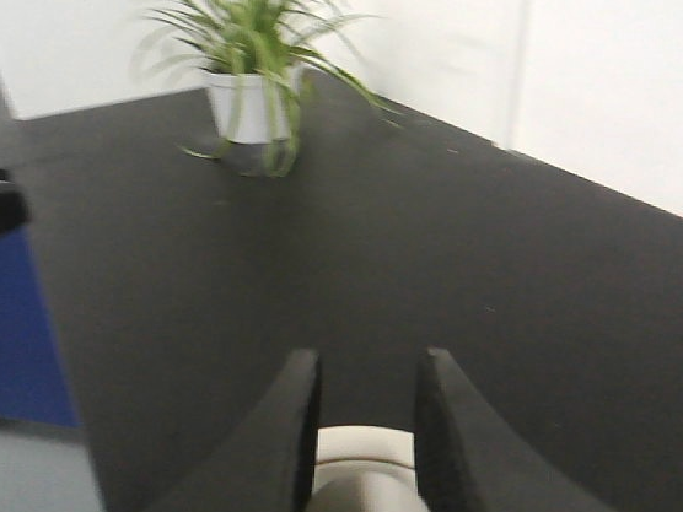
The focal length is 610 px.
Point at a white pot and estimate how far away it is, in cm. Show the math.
Location: (252, 129)
Endpoints: (240, 76), (256, 142)
Apparent size = √((256 - 240)² + (142 - 76)²) = 68 px
Real size ≈ 12.1 cm
Depth = focal length · real size / apparent size = 610 · 12.1 / 68 = 108.5 cm
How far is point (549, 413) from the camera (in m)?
0.522
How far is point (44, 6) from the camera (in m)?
1.206
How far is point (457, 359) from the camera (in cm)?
58.4
